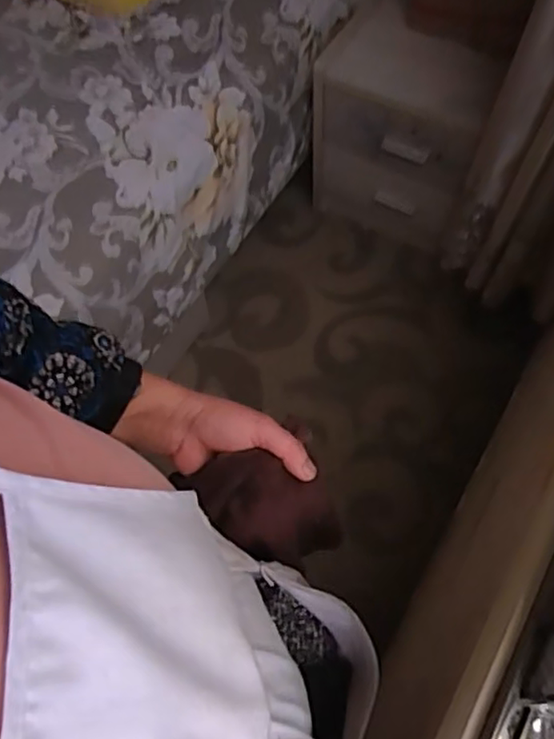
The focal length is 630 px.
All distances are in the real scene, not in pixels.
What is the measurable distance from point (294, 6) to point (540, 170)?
0.66 m

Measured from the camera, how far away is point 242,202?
139.1 centimetres

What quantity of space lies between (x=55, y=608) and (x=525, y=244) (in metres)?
1.21

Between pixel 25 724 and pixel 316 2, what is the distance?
1.48m

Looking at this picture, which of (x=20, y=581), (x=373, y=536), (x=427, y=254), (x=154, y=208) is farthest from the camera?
(x=427, y=254)

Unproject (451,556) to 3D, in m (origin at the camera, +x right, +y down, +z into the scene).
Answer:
(0.352, 0.379, 1.290)

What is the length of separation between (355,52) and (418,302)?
0.57 metres

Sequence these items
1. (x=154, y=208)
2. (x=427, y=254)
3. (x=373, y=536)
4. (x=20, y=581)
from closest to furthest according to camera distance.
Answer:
(x=20, y=581)
(x=154, y=208)
(x=373, y=536)
(x=427, y=254)

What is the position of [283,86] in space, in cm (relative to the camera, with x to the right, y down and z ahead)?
(1.5, -60.5, 135.3)

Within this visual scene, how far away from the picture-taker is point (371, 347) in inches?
59.83

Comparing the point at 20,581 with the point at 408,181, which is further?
the point at 408,181

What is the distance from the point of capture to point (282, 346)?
1585mm

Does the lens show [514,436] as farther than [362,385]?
No

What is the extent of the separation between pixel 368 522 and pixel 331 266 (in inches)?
26.62

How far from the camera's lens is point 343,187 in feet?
5.02

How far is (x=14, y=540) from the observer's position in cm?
21.9

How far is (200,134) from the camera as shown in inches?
49.42

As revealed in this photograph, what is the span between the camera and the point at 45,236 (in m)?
1.15

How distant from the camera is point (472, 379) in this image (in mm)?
1392

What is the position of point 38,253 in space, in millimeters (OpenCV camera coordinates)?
(-435, -212, 1156)

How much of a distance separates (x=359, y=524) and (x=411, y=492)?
0.420ft

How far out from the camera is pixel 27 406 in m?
0.30

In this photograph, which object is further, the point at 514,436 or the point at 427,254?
the point at 427,254
